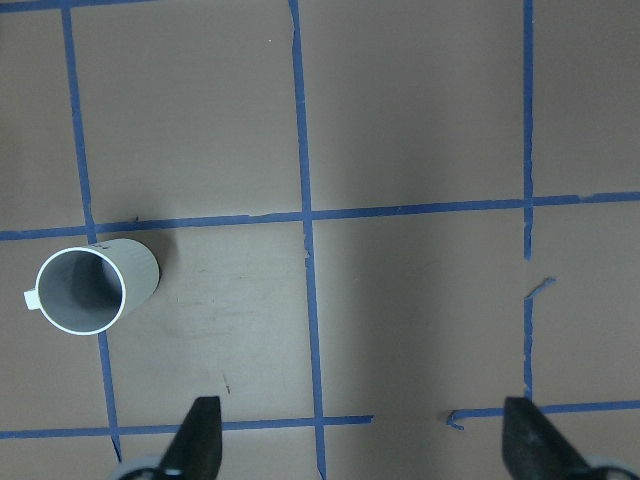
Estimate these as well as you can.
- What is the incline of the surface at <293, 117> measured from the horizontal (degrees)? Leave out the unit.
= 0
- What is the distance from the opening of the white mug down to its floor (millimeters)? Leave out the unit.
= 91
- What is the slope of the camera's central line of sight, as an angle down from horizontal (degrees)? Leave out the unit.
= 83
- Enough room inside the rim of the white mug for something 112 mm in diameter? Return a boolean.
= False
